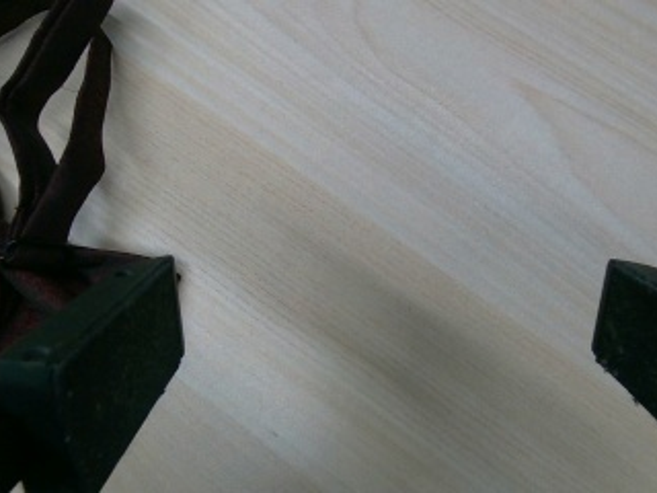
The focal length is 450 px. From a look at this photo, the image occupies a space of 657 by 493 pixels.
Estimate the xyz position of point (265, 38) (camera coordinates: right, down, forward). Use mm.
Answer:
(-23, -76, 162)

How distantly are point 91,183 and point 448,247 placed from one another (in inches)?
4.86

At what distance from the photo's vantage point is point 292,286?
15.3 centimetres

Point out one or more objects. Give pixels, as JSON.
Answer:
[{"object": "tie", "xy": [25, 206]}]

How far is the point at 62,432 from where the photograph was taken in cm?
6.0

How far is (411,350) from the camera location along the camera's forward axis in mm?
148

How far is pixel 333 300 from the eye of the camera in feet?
0.50

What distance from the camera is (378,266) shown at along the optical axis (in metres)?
0.15

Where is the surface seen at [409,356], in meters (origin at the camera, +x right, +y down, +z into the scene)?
(0.027, 0.037, 0.147)

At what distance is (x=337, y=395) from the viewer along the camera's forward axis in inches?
5.85

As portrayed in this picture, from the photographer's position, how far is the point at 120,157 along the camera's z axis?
0.16 meters

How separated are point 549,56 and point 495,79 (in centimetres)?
2.0

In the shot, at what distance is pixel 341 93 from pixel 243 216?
5.6cm

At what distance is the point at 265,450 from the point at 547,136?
143 mm

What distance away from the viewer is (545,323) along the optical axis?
0.14 metres
